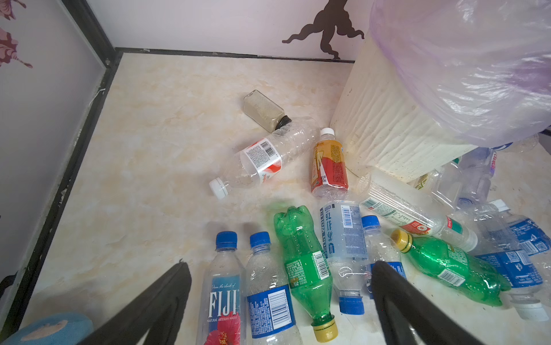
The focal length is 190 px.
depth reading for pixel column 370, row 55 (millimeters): 269
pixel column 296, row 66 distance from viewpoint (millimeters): 539
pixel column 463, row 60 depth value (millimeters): 176
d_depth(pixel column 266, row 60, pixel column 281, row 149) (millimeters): 195
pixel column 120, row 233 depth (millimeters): 291
